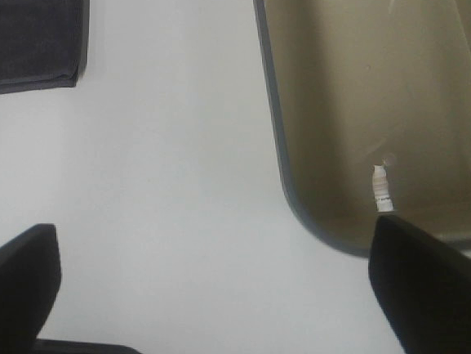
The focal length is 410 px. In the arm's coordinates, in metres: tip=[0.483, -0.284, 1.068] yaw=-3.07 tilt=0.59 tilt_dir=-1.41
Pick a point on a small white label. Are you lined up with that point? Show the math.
Small white label: at (380, 188)
Going straight down, the gripper lands at: (220, 239)
Error right in the picture ≈ 0.167 m
Error up in the picture ≈ 0.054 m
Picture right, in the arm's axes = (cos(yaw), sin(yaw)) = (cos(-3.07), sin(-3.07)) = (-0.997, -0.072)
Picture up, in the arm's axes = (-sin(yaw), cos(yaw)) = (0.072, -0.997)
Move = error right × picture right + error up × picture up = 0.167 × (-0.997, -0.072) + 0.054 × (0.072, -0.997) = (-0.163, -0.066) m
Target = tip + move = (0.483, -0.284) + (-0.163, -0.066) = (0.320, -0.350) m
Distance to move = √((-0.163)² + (-0.066)²) = 0.176 m
Lined up (within 0.02 m)? 0.176 ≥ 0.02, so no
